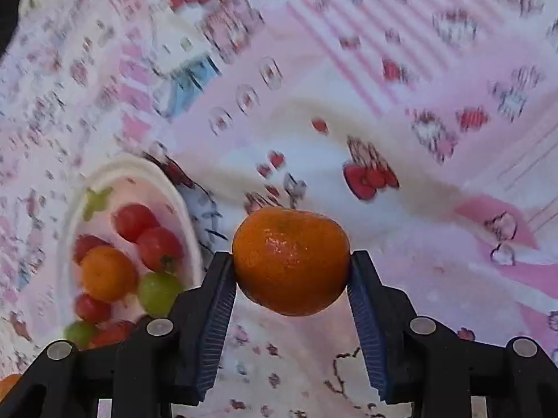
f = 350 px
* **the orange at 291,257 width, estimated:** 1.5 inches
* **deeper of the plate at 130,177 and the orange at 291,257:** the plate
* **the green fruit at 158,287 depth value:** 8.2 inches
